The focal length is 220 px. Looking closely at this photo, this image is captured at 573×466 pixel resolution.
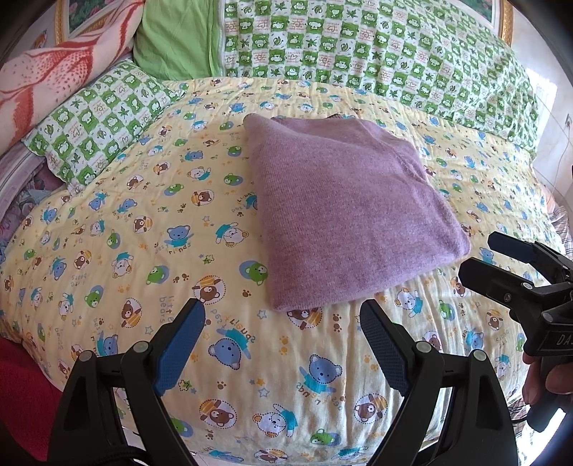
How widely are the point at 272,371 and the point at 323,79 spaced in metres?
0.638

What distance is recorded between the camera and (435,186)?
333 mm

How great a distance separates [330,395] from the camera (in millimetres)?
150

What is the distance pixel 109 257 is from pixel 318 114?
444mm

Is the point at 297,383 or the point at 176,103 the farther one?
the point at 176,103

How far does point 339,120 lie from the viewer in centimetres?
31.8

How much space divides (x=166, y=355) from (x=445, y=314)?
265 mm

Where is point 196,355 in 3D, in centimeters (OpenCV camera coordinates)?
(-7.6, 10.1, 16.2)

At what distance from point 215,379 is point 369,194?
0.232 meters

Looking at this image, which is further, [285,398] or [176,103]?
[176,103]

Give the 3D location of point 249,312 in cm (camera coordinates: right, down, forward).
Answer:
(-3.1, 6.5, 19.0)

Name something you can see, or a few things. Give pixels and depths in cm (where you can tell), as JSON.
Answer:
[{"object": "yellow bear-print quilt", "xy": [143, 229], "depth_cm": 23.3}, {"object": "purple sweater", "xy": [344, 212], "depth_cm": 20.4}, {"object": "green checked pillow", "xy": [97, 122]}, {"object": "green checked cover", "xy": [358, 50]}]

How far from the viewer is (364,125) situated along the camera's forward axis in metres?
0.309

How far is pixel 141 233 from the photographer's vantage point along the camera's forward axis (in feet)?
0.756

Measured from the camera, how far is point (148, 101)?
342mm

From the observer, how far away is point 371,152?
257mm

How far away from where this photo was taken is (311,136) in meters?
0.268

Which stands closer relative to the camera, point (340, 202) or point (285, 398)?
point (285, 398)
